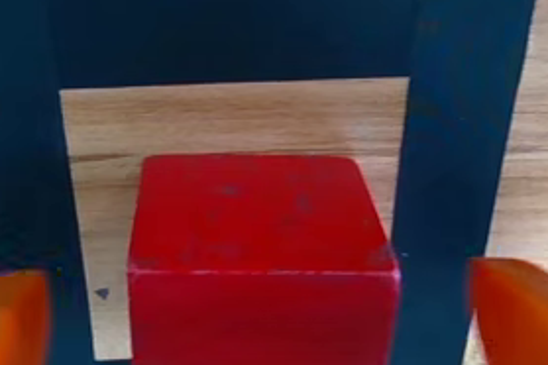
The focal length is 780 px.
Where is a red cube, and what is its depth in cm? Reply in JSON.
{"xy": [260, 265], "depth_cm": 10.7}
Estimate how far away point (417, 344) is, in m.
0.169
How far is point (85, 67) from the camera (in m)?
0.136
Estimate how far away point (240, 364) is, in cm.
11.3
